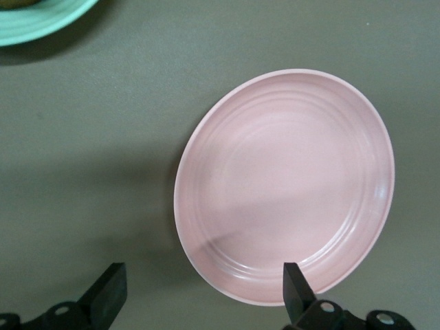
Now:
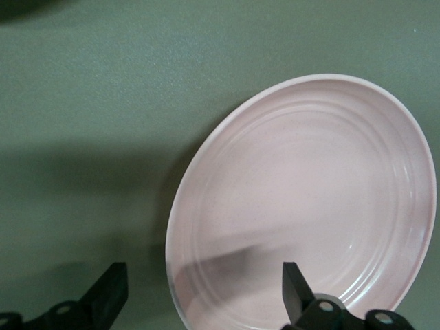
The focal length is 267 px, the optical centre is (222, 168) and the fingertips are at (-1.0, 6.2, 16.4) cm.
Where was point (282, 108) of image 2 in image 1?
[256, 98]
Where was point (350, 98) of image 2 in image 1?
[312, 86]
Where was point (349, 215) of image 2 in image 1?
[324, 182]
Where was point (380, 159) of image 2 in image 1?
[346, 133]
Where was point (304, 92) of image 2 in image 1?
[272, 84]
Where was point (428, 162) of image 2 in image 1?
[384, 133]
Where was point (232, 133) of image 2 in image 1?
[217, 122]
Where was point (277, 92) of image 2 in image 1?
[248, 87]
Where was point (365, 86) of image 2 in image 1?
[321, 76]
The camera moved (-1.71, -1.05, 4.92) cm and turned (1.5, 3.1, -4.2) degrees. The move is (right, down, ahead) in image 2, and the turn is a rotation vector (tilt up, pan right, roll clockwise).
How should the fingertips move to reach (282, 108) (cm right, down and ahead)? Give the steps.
Same point in image 1: (256, 98)
Lens distortion: small
Corrected for the turn = (256, 98) rotated by (-1.5, -3.1, 4.2) degrees = (246, 108)
Disparity in x = 246 - 282 = -36 px
Pixels from centre = 246 - 222 = 24 px
Depth = (focal length × move right - pixels from centre × move ahead) / disparity = (267 × (-1.71) - 24 × 4.92) / (-36) = (-456.57 - 118.08) / (-36) = -574.65 / (-36) = 16.0 cm
Right of the camera = (x - centre x) × depth / focal length = (282 - 222) × 16.0 / 267 = 3.6 cm
Down from the camera = (y - centre y) × depth / focal length = (108 - 168) × 16.0 / 267 = -3.6 cm
From the fingertips = (right, down, depth) - fingertips = (3.6, -3.6, 16.0) - (-1.0, 6.2, 16.4) = (4.6, -9.8, -0.4) cm
Between the fingers? no
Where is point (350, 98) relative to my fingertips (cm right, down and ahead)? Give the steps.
Same point in image 1: (312, 86)
Lens distortion: small
Corrected for the turn = (312, 86) rotated by (-1.5, -3.1, 4.2) degrees = (301, 101)
Disparity in x = 301 - 350 = -49 px
Pixels from centre = 301 - 222 = 79 px
Depth = (focal length × move right - pixels from centre × move ahead) / disparity = (267 × (-1.71) - 79 × 4.92) / (-49) = (-456.57 - 388.68) / (-49) = -845.25 / (-49) = 17.2 cm
Right of the camera = (x - centre x) × depth / focal length = (350 - 222) × 17.2 / 267 = 8.2 cm
Down from the camera = (y - centre y) × depth / focal length = (98 - 168) × 17.2 / 267 = -4.5 cm
From the fingertips = (right, down, depth) - fingertips = (8.2, -4.5, 17.2) - (-1.0, 6.2, 16.4) = (9.2, -10.7, 0.8) cm
Between the fingers? no
